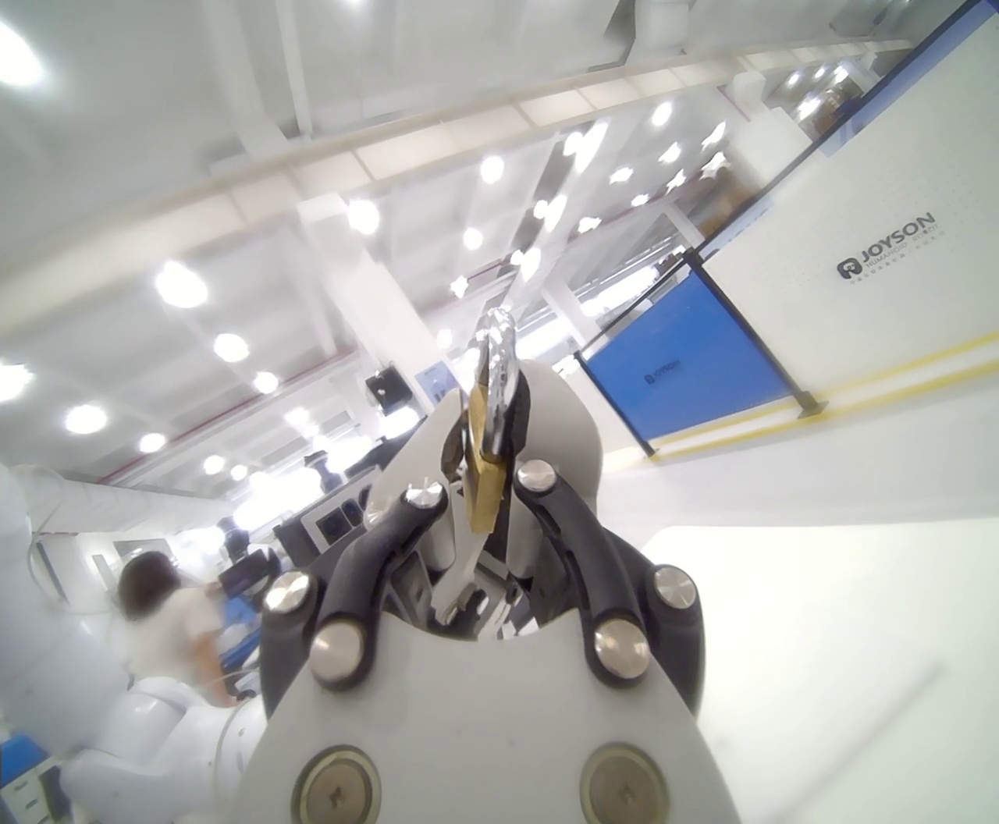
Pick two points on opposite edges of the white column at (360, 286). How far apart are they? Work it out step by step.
True size ≈ 153.3 cm
Opposite edges: (314, 220), (419, 372)
Size in pixels = √((419 - 314)² + (372 - 220)²) = 185 px
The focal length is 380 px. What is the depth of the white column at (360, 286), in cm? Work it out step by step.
Depth = focal length × true size / size in pixels = 380 × 153.3 / 185 = 314.9 cm
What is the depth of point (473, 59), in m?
3.522
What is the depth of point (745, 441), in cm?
232.3
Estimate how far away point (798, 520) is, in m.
1.427
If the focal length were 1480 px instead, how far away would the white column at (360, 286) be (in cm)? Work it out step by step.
Depth = focal length × true size / size in pixels = 1480 × 153.3 / 185 = 1226.4 cm
